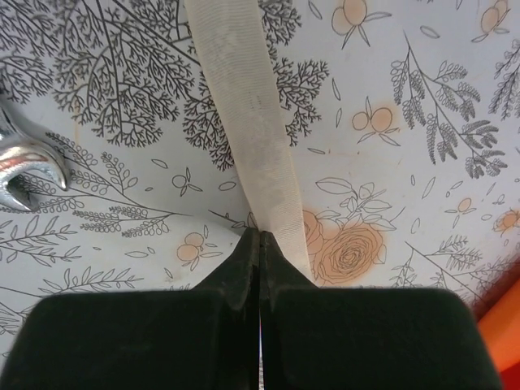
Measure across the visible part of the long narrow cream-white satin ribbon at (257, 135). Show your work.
True span ≈ 2.4 cm
Edge pixels: (229, 142), (284, 129)
Apparent span = sqrt((284 - 229)^2 + (142 - 129)^2) = 57 px
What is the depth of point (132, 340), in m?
0.031
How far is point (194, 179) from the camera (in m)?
0.131
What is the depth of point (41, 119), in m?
0.105
